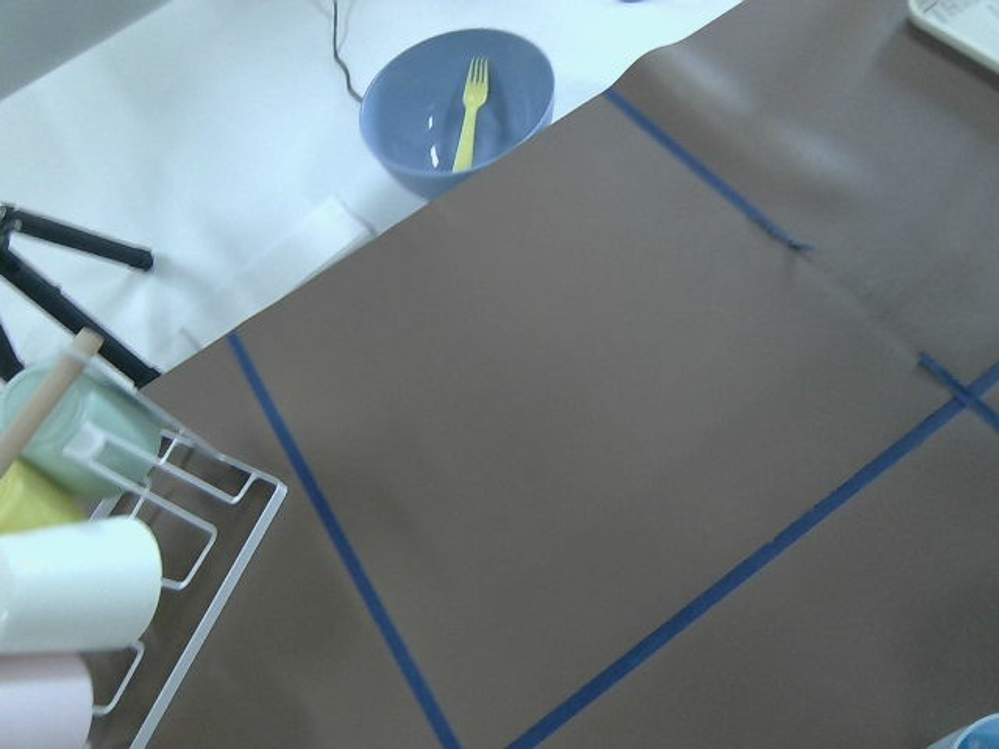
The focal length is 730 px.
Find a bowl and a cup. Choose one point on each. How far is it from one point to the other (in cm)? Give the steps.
Bowl: pixel (411, 108), depth ≈ 75.7 cm
Cup: pixel (81, 581), depth ≈ 39.0 cm
Offset across the image ≈ 41.3 cm
Depth offset = 75.7 − 39.0 = 36.7 cm
Distance = √(offset across the image² + depth offset²) = √(41.3² + 36.7²) = 55.3 cm
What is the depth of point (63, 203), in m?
0.882
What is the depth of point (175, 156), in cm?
88.4
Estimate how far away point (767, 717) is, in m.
0.422
